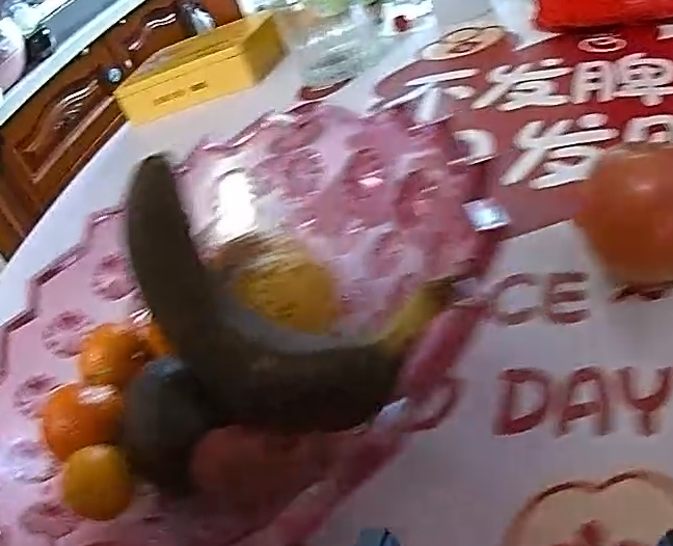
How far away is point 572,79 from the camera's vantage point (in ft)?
1.370

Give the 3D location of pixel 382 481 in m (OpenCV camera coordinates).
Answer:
(0.016, 0.081, 0.241)

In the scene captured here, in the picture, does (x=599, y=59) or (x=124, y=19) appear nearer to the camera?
(x=599, y=59)

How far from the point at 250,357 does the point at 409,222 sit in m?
0.105

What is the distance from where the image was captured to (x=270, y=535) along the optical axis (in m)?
0.162

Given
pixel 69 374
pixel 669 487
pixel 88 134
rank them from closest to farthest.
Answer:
pixel 669 487
pixel 69 374
pixel 88 134

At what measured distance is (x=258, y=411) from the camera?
22.3 centimetres

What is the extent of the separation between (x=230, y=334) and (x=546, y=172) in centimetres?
20.8

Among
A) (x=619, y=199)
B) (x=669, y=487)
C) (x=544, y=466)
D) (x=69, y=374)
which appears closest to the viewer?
(x=669, y=487)

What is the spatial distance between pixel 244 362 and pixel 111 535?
0.094 meters

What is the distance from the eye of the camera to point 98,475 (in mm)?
237

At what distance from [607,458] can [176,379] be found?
169 mm

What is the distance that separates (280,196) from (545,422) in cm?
19.7

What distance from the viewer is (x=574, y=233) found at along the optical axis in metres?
0.299

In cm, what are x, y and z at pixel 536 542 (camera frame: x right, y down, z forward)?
(6.6, 9.3, 19.6)

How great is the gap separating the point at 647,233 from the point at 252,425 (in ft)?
0.560

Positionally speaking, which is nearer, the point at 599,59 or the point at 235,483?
the point at 235,483

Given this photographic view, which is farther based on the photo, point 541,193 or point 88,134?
point 88,134

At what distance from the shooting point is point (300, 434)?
22.3 centimetres

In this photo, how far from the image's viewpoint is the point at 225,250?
285mm

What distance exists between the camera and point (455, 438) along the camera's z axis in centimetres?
24.1

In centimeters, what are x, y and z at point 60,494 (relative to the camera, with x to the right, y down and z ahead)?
(-12.9, 8.9, 25.5)

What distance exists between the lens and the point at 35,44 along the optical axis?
141.5 cm
